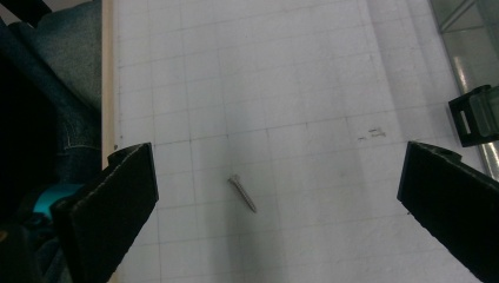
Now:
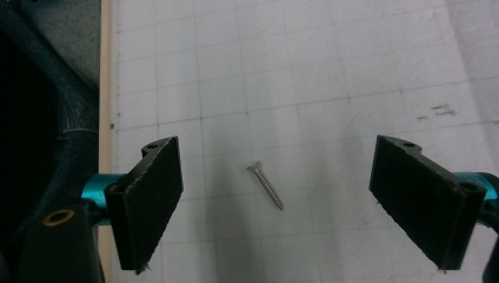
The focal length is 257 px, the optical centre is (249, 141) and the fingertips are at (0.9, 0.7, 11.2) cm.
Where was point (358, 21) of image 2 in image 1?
[314, 62]
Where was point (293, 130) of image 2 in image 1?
[264, 149]
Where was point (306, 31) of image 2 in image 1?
[274, 69]
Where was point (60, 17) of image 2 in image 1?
[60, 44]
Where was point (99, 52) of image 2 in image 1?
[98, 78]
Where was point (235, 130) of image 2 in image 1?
[218, 149]
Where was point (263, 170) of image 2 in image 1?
[241, 181]
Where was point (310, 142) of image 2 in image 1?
[277, 158]
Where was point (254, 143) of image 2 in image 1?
[233, 159]
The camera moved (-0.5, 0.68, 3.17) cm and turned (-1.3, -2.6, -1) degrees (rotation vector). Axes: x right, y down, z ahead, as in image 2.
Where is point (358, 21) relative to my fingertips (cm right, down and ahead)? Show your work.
Match in image 1: (314, 62)
Lens distortion: small
Corrected for the turn = (314, 62) rotated by (1.3, 2.6, 1) degrees = (329, 56)
Parallax in y = 56 - 21 = 35 px
Pixels from centre = 56 - 141 = -85 px
Depth = (focal length · move down - pixels from centre · move ahead) / parallax = (257 · 0.68 - (-85) · 3.17) / 35 = (174.76 - (-269.45)) / 35 = 444.21 / 35 = 12.7 cm
Right of the camera = (x - centre x) · depth / focal length = (358 - 249) · 12.7 / 257 = 5.4 cm
Down from the camera = (y - centre y) · depth / focal length = (21 - 141) · 12.7 / 257 = -5.9 cm
Offset = (right, down, depth) - fingertips = (5.4, -5.9, 12.7) - (0.9, 0.7, 11.2) = (4.5, -6.6, 1.5) cm
Is that point where the fingertips would close? no
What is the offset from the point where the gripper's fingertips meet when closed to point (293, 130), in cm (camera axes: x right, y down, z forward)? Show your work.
Match in image 1: (264, 149)
Lens distortion: small
Corrected for the turn = (264, 149) rotated by (1.3, 2.6, 1) degrees = (276, 144)
Parallax in x = 276 - 293 = -17 px
Pixels from centre = 276 - 249 = 27 px
Depth = (focal length · move right - pixels from centre · move ahead) / parallax = (257 · (-0.5) - 27 · 3.17) / (-17) = (-128.5 - 85.59) / (-17) = -214.09 / (-17) = 12.6 cm
Right of the camera = (x - centre x) · depth / focal length = (293 - 249) · 12.6 / 257 = 2.2 cm
Down from the camera = (y - centre y) · depth / focal length = (130 - 141) · 12.6 / 257 = -0.5 cm
Offset = (right, down, depth) - fingertips = (2.2, -0.5, 12.6) - (0.9, 0.7, 11.2) = (1.3, -1.2, 1.4) cm
Is that point where the fingertips would close? no
